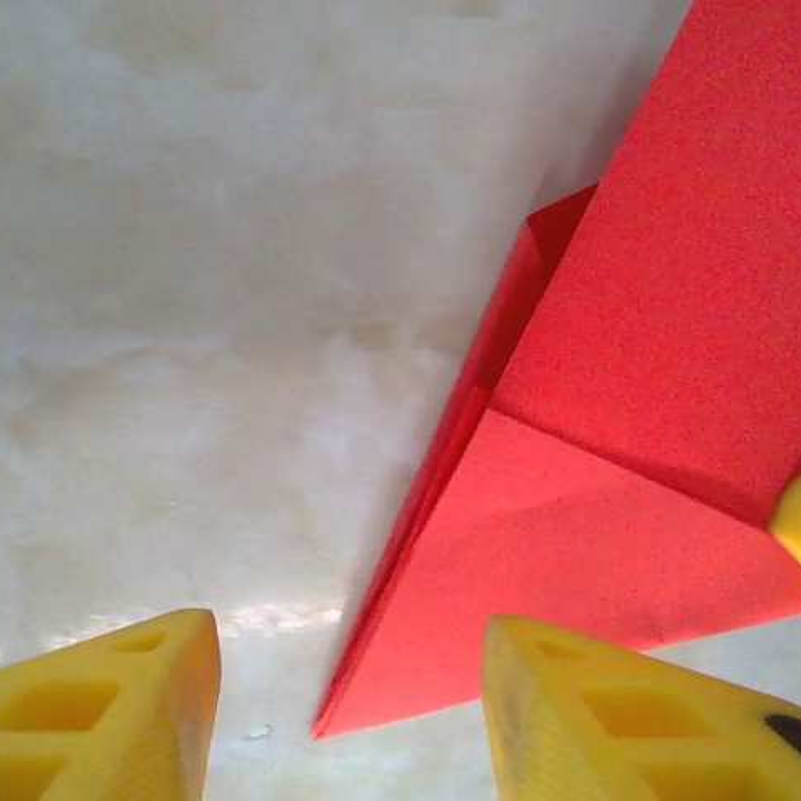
(1) L/R offset to the layered red paper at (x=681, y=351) from the tips?
A) left: 7.0 cm
B) right: 7.0 cm
Solution: B
(2) Based on the wrist camera, what up or down move of the end effector aligns it with the layered red paper?
A) down: 2.1 cm
B) up: 2.1 cm
Solution: B
